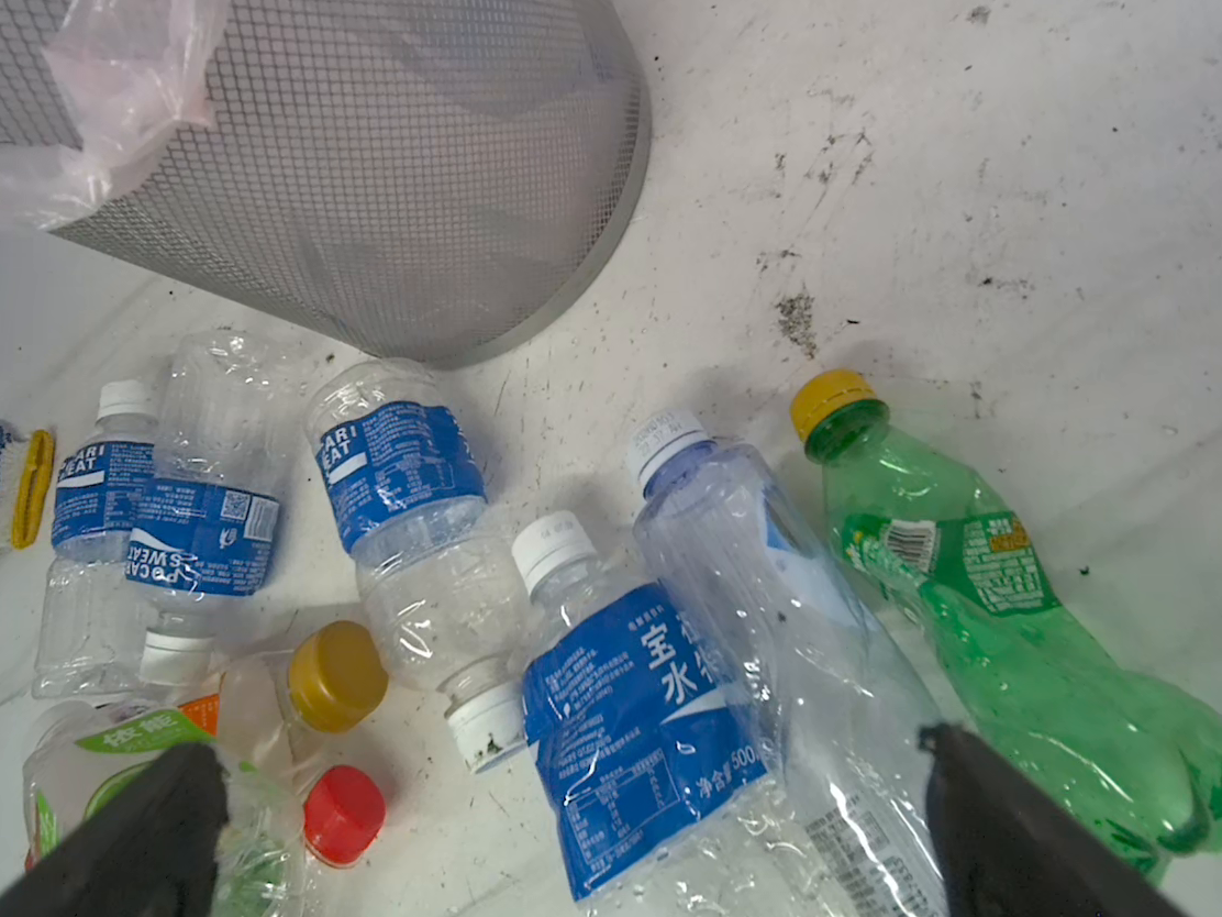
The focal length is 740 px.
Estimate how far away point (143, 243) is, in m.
0.227
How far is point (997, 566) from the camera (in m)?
0.234
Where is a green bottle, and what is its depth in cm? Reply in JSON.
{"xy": [1121, 744], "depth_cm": 17.1}
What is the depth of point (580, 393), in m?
0.345
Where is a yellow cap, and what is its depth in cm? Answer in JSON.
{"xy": [337, 676], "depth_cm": 31.0}
